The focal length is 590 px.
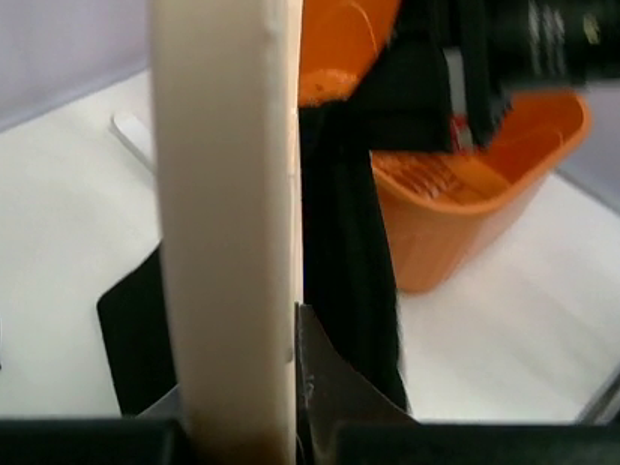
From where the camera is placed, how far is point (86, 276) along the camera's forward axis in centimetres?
60.5

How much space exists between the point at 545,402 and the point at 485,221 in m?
0.197

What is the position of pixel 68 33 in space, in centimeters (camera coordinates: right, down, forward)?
(-30.8, -25.3, 73.7)

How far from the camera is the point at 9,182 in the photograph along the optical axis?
0.677 meters

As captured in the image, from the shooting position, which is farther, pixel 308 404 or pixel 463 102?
pixel 463 102

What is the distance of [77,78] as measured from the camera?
78.9cm

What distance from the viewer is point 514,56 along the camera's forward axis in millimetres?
251

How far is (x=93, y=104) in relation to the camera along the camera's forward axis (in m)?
0.781

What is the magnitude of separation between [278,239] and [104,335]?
1.801ft

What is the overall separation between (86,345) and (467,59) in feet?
1.489

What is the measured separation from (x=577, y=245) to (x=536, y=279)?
3.40 inches

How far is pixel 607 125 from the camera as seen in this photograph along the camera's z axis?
30.45 inches

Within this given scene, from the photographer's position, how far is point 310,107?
32.1 centimetres

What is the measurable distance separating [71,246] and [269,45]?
0.633 meters

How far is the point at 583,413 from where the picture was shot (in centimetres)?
57.1

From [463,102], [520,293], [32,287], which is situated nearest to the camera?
[463,102]

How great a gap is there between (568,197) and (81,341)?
0.611 meters

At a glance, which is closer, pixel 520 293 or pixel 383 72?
pixel 383 72

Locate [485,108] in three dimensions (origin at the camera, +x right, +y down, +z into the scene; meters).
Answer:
(0.077, -0.054, 0.260)

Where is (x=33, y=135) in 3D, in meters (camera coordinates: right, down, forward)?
(-0.351, -0.123, 0.731)

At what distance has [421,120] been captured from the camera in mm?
287

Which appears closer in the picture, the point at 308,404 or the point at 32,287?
the point at 308,404

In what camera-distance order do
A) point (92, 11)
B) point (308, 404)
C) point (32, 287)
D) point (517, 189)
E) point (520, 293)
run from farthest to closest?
point (92, 11), point (520, 293), point (32, 287), point (517, 189), point (308, 404)
